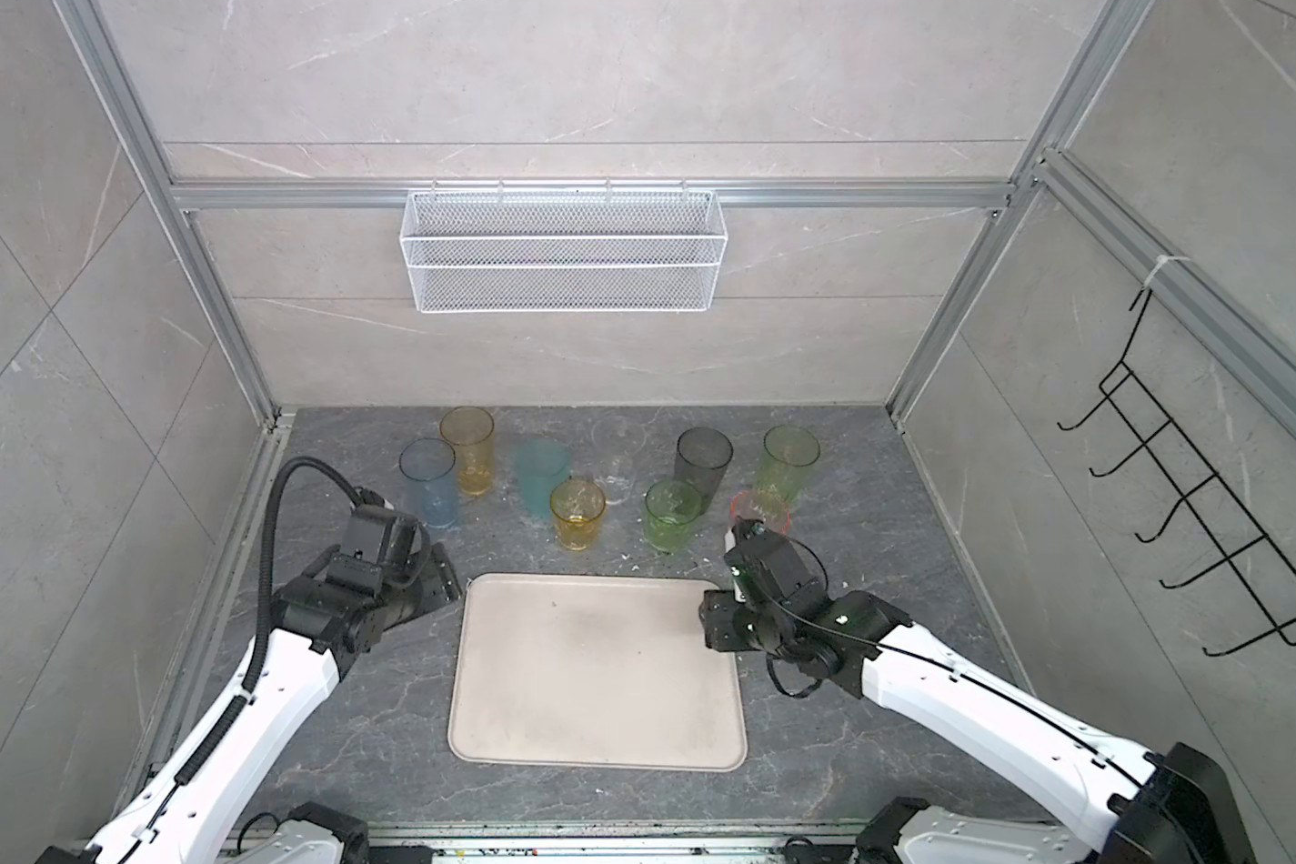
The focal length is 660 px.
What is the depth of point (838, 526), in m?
1.070
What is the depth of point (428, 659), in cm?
92.6
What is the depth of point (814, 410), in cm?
124.4
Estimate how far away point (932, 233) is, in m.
1.008
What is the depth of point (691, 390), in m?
1.250
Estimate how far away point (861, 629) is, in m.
0.570
